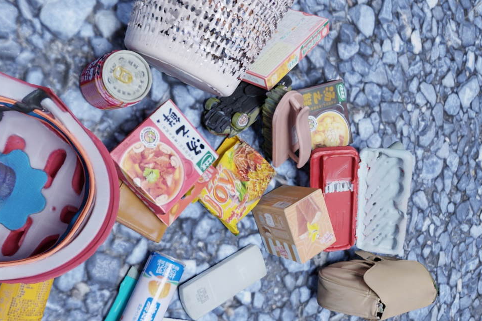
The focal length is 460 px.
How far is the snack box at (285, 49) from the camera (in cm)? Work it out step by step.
Endpoints: (247, 82), (315, 15)
Actual size ≈ 14.6 cm
Size in the image = √((315 − 247)² + (82 − 15)²) = 95 px
Distance from the camera = focal length × actual size / size in the image = 460 × 14.6 / 95 = 70.7 cm
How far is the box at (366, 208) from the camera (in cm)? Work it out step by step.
Endpoints: (394, 142), (394, 254)
Actual size ≈ 18.3 cm
Size in the image = 254 − 142 = 112 px
Distance from the camera = focal length × actual size / size in the image = 460 × 18.3 / 112 = 75.2 cm
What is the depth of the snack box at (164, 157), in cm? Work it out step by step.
Endpoints: (195, 127), (131, 191)
Actual size ≈ 11.8 cm
Size in the image = √((195 − 131)² + (191 − 127)²) = 91 px
Distance from the camera = focal length × actual size / size in the image = 460 × 11.8 / 91 = 59.6 cm
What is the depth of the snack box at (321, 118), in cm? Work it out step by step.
Endpoints: (319, 84), (335, 146)
Actual size ≈ 10.9 cm
Size in the image = √((335 − 319)² + (146 − 84)²) = 64 px
Distance from the camera = focal length × actual size / size in the image = 460 × 10.9 / 64 = 78.3 cm
